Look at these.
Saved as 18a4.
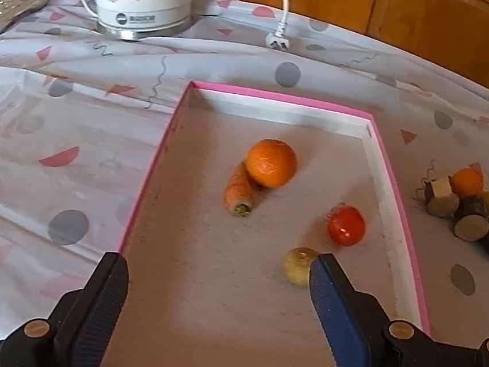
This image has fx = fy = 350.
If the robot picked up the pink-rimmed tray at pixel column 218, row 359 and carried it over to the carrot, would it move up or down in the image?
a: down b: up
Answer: b
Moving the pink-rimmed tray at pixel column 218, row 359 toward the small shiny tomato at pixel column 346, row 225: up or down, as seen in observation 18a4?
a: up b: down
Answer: a
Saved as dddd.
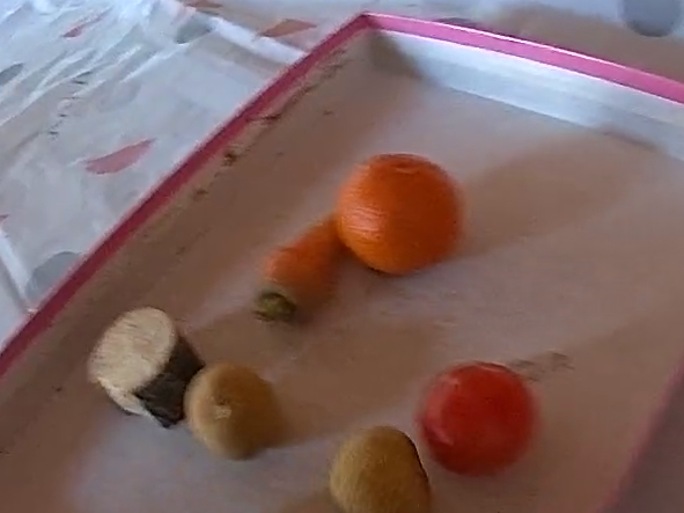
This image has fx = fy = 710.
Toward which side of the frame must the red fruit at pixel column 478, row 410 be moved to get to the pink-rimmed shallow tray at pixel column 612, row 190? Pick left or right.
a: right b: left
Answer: a
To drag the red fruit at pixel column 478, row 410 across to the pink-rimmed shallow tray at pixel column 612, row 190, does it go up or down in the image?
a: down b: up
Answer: b
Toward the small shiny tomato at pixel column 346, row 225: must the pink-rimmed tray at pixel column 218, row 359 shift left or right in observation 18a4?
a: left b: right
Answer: b
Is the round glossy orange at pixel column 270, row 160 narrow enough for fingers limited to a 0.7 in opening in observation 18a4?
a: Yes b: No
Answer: b
